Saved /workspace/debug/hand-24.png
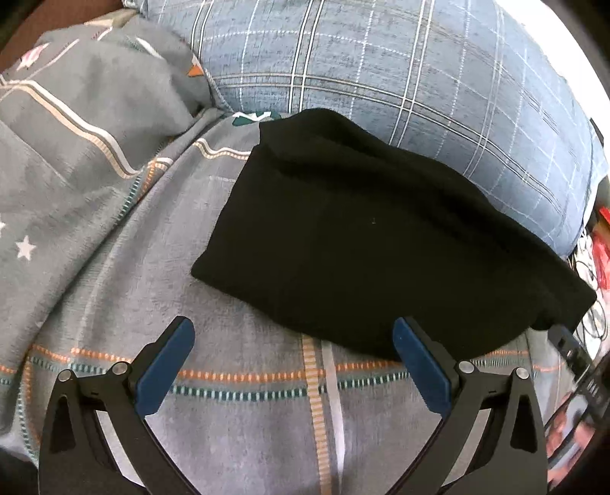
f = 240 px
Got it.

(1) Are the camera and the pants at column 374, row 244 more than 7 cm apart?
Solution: Yes
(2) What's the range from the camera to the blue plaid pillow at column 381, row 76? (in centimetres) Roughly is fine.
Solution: 23
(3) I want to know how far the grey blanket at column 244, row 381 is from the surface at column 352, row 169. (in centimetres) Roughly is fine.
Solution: 16
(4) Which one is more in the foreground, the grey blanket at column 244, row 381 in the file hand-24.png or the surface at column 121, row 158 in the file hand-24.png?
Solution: grey blanket at column 244, row 381 in the file hand-24.png
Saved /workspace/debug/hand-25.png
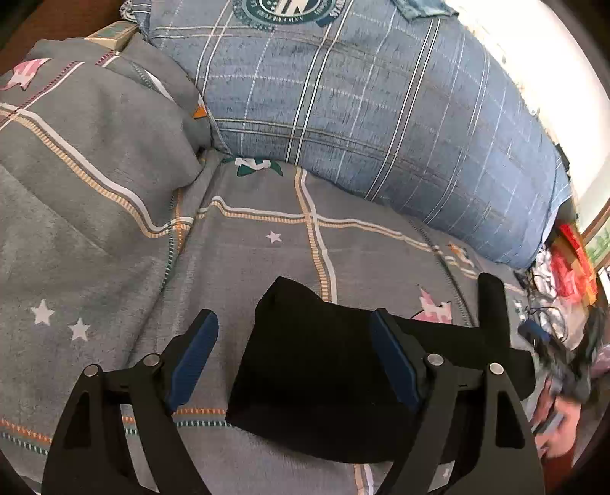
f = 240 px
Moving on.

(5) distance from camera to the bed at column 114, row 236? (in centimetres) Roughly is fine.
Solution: 14
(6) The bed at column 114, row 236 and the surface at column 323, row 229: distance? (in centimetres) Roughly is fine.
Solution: 22
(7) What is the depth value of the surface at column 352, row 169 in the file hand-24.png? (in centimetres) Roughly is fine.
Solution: 17
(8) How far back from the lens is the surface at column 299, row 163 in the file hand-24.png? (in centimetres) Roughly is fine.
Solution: 17
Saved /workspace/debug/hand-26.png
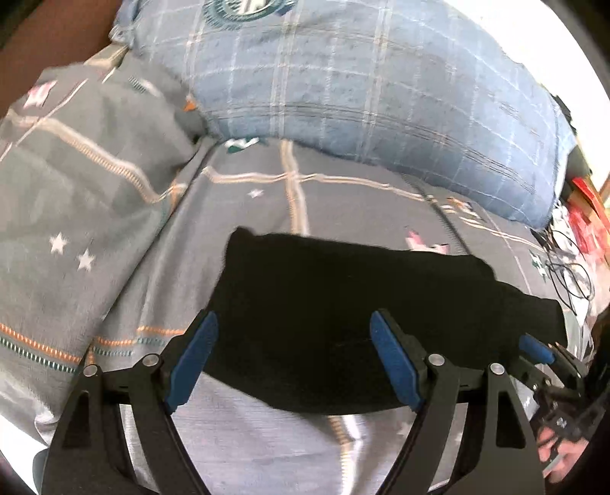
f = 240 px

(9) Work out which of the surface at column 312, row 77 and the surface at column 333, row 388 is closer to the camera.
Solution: surface at column 333, row 388
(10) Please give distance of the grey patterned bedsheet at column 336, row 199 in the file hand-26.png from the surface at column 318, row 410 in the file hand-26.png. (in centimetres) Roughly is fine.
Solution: 24
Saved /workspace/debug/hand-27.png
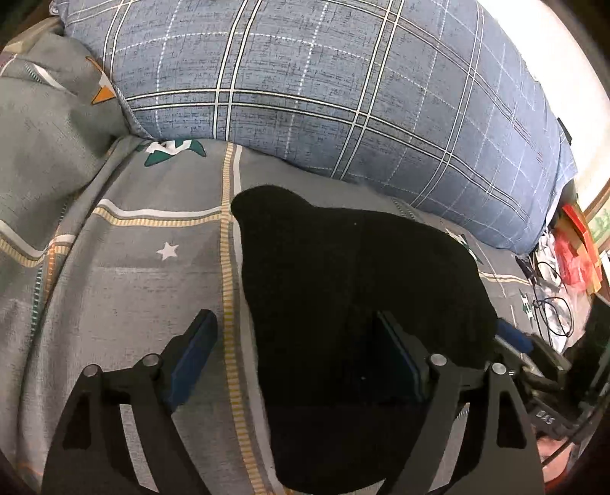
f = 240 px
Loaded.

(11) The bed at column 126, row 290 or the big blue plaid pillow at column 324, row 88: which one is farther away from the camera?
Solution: big blue plaid pillow
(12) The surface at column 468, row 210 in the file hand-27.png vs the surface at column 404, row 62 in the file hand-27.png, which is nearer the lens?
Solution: surface at column 404, row 62 in the file hand-27.png
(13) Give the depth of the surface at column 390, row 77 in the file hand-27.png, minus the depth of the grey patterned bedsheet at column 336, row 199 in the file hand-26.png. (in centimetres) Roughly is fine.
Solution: -10
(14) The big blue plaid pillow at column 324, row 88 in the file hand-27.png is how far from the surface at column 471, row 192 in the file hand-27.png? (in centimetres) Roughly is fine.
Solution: 31
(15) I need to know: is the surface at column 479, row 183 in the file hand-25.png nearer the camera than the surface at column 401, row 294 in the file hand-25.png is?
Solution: No
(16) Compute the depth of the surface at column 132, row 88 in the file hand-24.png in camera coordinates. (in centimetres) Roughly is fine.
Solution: 15
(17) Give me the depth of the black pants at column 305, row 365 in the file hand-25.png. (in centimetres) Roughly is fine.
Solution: 17
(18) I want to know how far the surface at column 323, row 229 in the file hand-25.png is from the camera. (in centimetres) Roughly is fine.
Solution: 28
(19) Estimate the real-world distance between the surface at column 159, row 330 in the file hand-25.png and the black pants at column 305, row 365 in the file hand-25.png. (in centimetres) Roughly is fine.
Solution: 11
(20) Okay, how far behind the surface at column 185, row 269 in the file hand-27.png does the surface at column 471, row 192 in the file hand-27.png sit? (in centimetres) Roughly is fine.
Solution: 18
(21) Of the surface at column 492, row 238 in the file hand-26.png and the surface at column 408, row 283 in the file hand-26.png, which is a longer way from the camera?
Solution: surface at column 492, row 238 in the file hand-26.png
